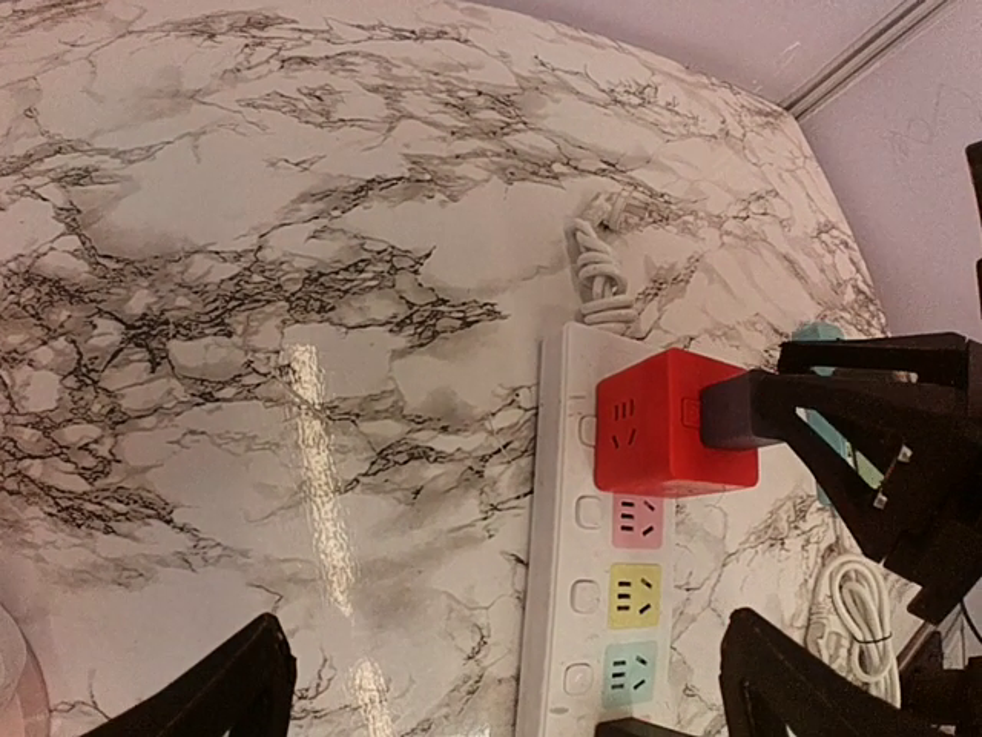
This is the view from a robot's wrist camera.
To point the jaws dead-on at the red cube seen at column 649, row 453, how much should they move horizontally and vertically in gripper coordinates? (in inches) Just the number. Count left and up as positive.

[-2.5, -1.4]

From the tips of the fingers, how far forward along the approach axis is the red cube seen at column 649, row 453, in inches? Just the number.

4.9

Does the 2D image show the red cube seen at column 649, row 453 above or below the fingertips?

above

